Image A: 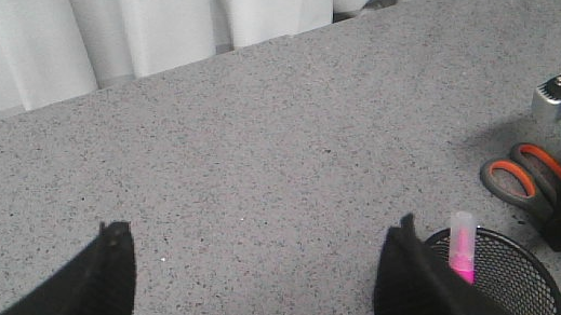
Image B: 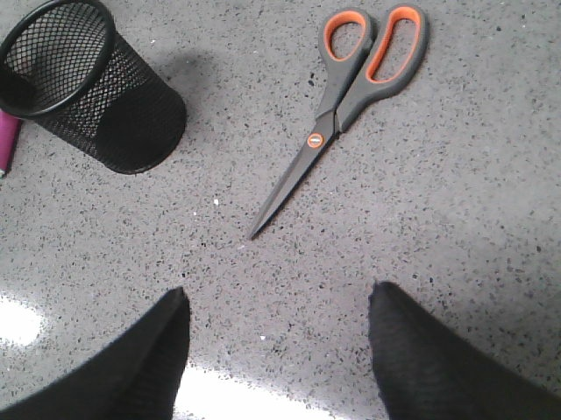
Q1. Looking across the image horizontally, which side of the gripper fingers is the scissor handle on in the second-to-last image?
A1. right

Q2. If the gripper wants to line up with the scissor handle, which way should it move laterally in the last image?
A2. right

